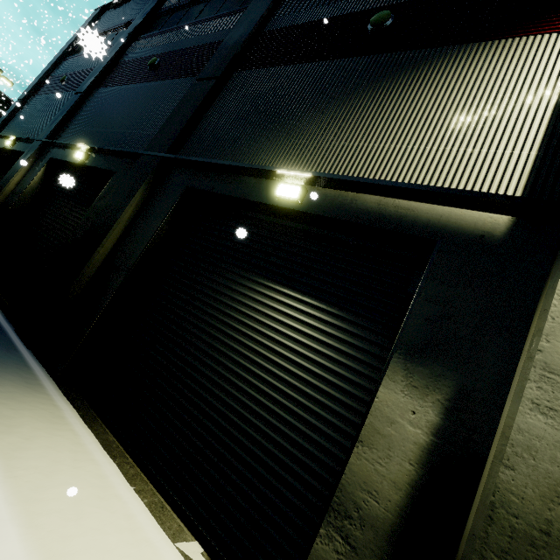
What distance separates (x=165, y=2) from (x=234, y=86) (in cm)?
1019

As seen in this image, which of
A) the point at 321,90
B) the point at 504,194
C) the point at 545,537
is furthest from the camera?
the point at 321,90

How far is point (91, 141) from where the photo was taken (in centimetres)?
922

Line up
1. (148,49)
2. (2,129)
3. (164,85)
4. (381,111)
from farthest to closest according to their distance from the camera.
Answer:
(2,129), (148,49), (164,85), (381,111)

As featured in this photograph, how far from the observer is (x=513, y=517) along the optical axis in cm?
209

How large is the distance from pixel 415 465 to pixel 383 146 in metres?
4.13

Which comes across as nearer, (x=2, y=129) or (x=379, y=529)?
(x=379, y=529)

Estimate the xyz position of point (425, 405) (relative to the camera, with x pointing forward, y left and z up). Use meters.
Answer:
(2.76, -1.43, -1.24)

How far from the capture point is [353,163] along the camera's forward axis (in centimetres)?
438

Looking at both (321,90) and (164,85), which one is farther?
(164,85)

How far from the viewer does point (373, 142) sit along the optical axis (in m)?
4.39

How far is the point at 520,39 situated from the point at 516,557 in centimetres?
611

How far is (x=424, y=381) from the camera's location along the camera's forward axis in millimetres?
2840

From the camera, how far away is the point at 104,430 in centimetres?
452

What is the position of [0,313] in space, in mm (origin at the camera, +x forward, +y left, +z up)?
(6469, 6459, -778)

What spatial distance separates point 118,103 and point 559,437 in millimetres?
12963

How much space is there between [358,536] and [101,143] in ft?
36.6

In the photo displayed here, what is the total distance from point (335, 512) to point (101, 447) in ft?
10.6

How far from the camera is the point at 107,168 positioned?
25.9 feet

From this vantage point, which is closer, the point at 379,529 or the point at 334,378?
the point at 379,529

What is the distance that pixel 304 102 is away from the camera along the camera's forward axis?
18.0 feet

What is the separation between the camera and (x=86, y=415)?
15.3ft

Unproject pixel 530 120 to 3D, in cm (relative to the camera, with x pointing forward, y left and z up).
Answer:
(351, -314, 200)
